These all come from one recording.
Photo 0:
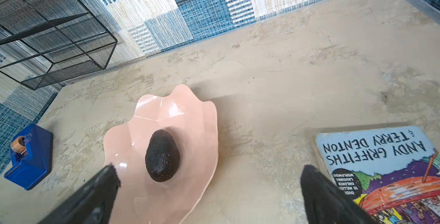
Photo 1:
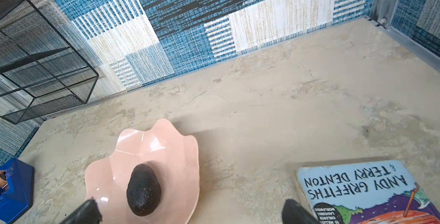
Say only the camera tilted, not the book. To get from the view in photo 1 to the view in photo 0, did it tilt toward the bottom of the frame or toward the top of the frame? Toward the bottom of the frame
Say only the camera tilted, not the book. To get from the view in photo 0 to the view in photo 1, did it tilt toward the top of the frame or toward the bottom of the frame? Toward the top of the frame
